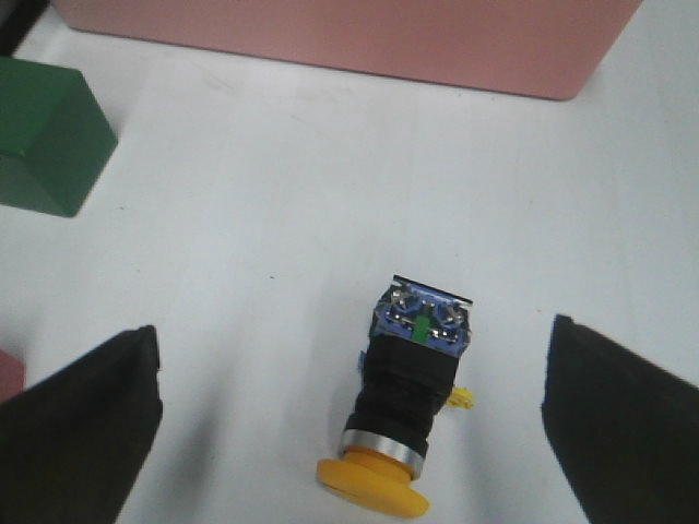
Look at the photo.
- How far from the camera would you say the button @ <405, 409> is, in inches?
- ~7.2 in
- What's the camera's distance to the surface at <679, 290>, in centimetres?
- ~24.3 cm
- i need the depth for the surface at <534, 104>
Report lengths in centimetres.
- ~29.4 cm
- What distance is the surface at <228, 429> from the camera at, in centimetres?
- ~20.7 cm
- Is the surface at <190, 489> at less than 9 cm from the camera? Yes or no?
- no
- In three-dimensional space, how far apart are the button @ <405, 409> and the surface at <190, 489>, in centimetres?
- ~8.4 cm
